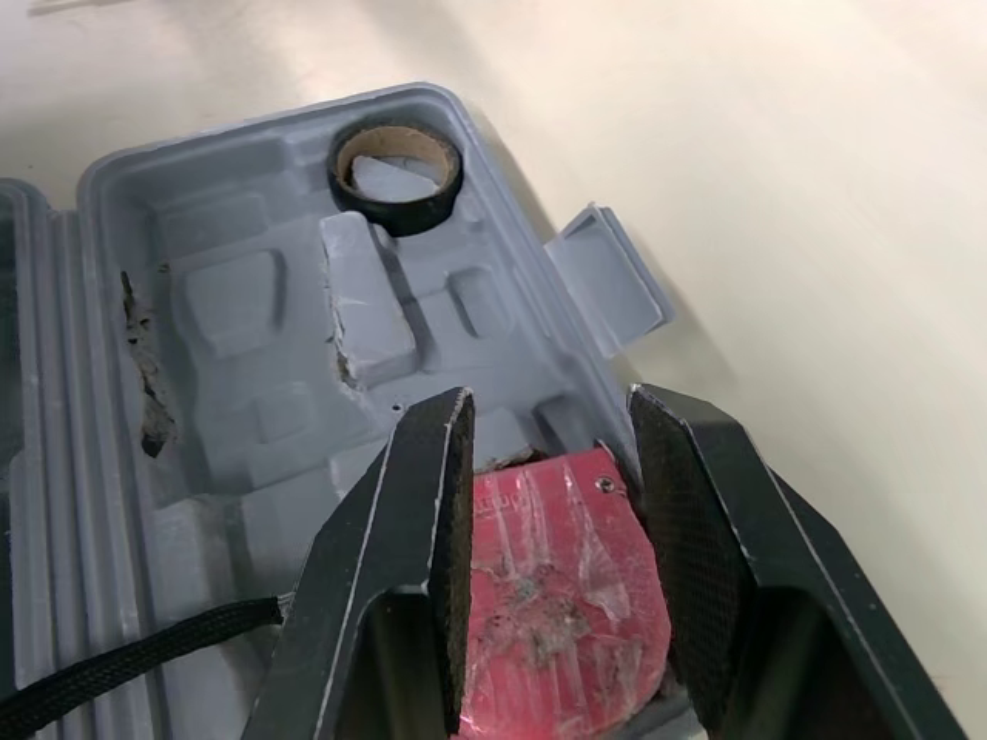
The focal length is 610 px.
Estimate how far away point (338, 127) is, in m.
0.186
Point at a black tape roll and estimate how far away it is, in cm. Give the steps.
Location: (372, 139)
Edges: (329, 178), (461, 178)
Apparent span = 461 − 329 = 132 px
Actual span ≈ 3.9 cm
Distance from the camera = focal length × actual span / apparent span = 610 × 3.9 / 132 = 18.0 cm
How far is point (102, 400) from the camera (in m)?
0.146
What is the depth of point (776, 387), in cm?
16.9
